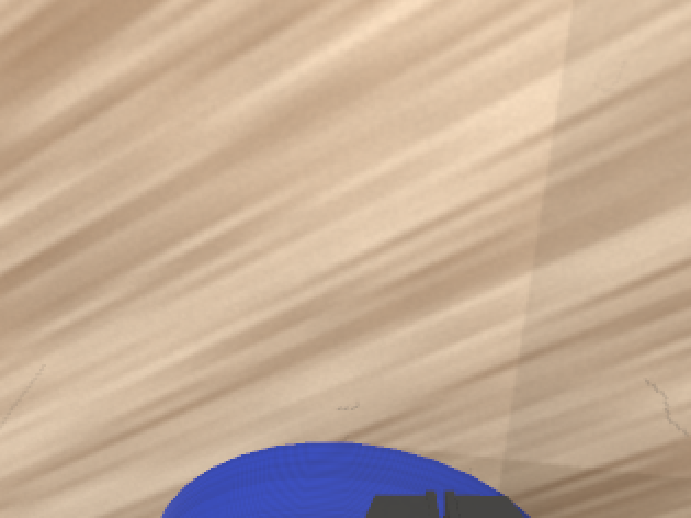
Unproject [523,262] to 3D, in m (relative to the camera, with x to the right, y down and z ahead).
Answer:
(0.021, 0.000, 0.134)

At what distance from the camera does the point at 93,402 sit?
15.6 centimetres

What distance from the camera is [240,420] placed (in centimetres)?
15.5

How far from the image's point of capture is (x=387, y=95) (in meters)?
0.123

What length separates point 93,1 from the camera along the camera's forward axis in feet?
0.392

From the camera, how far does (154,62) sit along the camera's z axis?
0.123 meters

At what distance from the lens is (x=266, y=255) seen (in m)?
0.137

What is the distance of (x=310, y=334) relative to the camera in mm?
144

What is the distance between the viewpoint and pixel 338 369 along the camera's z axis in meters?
0.147

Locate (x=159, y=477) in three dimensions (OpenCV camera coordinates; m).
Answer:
(-0.028, 0.033, 0.164)

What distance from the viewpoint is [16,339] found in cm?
15.1
